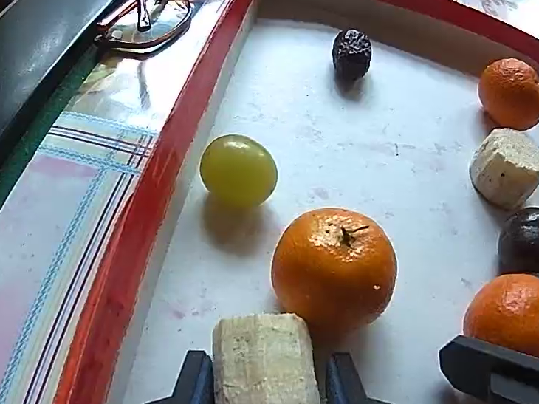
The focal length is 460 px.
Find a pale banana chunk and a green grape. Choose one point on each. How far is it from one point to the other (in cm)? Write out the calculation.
Pale banana chunk: pixel (265, 370), depth ≈ 10.5 cm
Green grape: pixel (238, 170), depth ≈ 14.2 cm
Difference across the image ≈ 5.4 cm
Depth difference = 14.2 − 10.5 = 3.7 cm
Total distance = √(difference across the image² + depth difference²) = √(5.4² + 3.7²) = 6.5 cm
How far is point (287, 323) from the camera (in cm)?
11.2
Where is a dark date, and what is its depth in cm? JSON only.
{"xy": [352, 49], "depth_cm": 18.8}
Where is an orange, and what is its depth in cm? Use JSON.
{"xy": [335, 276], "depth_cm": 11.6}
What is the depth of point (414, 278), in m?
0.154
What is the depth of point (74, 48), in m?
0.181
